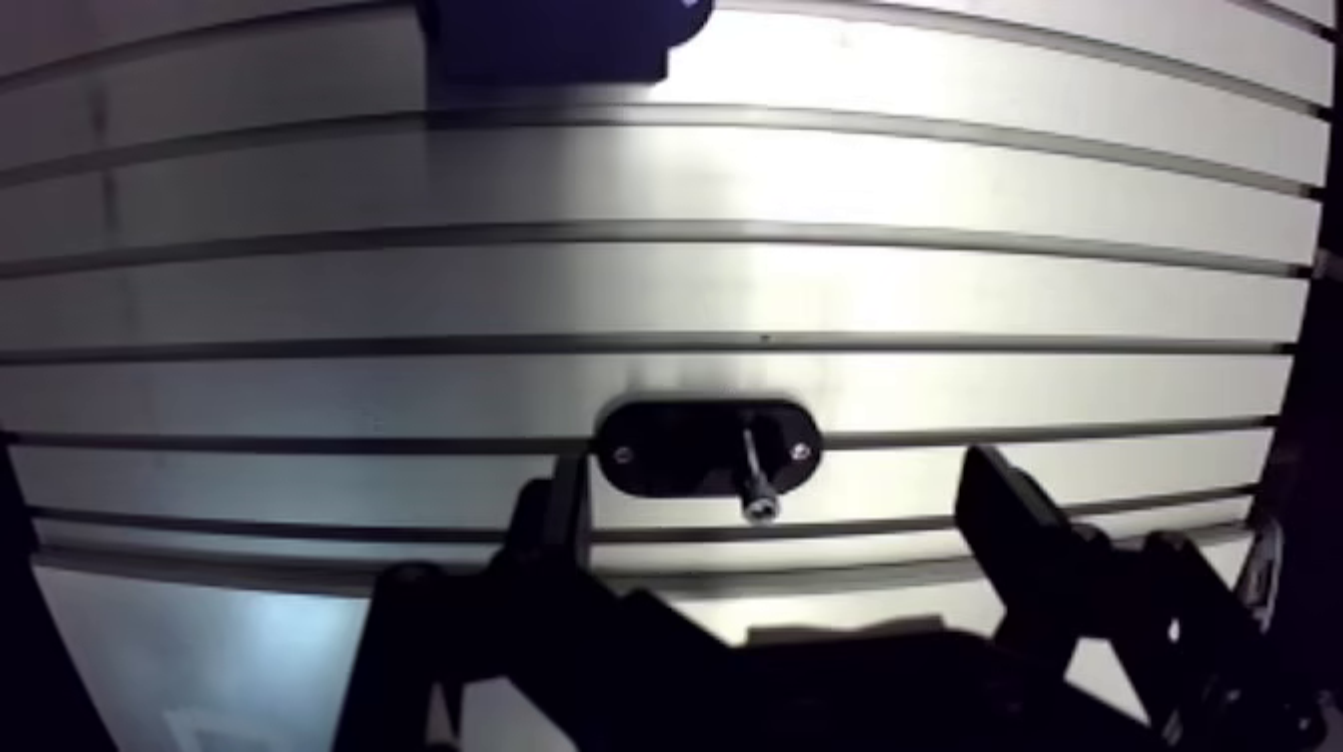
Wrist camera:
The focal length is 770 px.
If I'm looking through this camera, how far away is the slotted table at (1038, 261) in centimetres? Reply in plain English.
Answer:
The distance from the camera to the slotted table comes out to 33.1 centimeters.
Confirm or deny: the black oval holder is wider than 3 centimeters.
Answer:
yes
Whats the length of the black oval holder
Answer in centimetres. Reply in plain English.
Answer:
End to end, the black oval holder spans about 10.6 centimeters.
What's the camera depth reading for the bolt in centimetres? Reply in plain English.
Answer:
Relative to the camera, the bolt sits at a depth of 32.0 centimeters.
